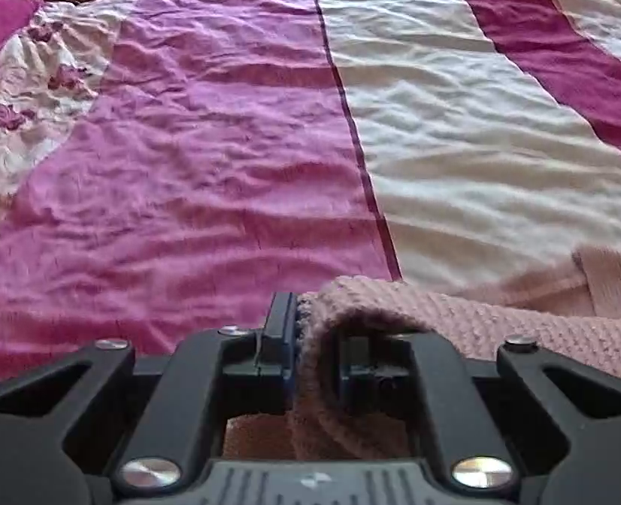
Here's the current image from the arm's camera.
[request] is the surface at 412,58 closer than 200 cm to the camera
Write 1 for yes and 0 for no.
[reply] 1
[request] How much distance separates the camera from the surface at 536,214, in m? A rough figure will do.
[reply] 0.49 m
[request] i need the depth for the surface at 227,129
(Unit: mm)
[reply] 723 mm
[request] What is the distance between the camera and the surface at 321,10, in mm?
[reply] 1055 mm
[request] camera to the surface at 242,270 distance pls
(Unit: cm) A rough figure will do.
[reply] 48 cm
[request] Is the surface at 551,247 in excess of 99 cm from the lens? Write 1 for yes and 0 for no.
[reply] 0
